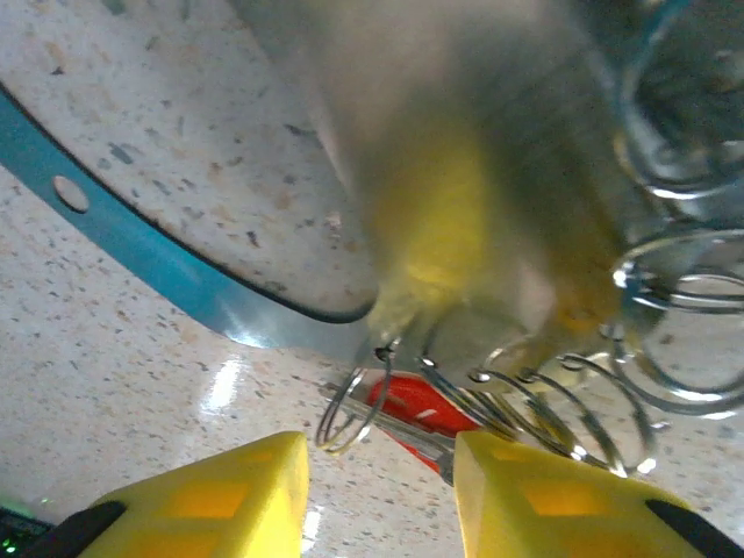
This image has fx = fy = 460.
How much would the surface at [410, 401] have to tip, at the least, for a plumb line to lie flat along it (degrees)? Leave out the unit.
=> 88
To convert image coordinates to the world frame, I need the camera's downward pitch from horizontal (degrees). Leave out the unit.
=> 48
